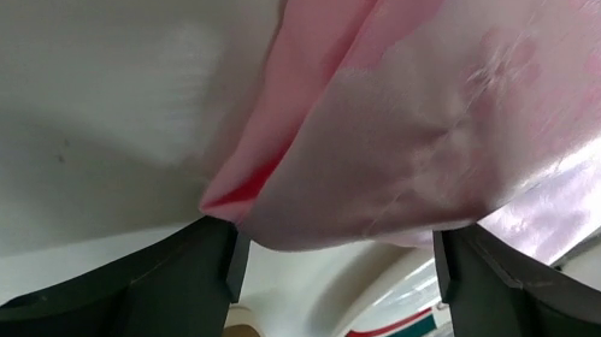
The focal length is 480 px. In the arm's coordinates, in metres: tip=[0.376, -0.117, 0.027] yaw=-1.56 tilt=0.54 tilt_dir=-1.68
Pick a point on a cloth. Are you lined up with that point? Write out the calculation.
Cloth: at (507, 45)
Spot straight below the gripper: (316, 184)
Offset right in the image ~ 0.034 m
Offset up in the image ~ 0.067 m
Image right, in the arm's axes = (cos(yaw), sin(yaw)) = (cos(-1.56), sin(-1.56)) = (0.011, -1.000)
Image up, in the arm's axes = (-sin(yaw), cos(yaw)) = (1.000, 0.011)
Move = offset right * image right + offset up * image up = 0.034 * (0.011, -1.000) + 0.067 * (1.000, 0.011) = (0.067, -0.033) m
Target = tip + move = (0.376, -0.117) + (0.067, -0.033) = (0.443, -0.150) m
Length of the move = sqrt(0.067**2 + (-0.033)**2) = 0.075 m
Lined up (within 0.02 m)? 0.075 >= 0.02, so no
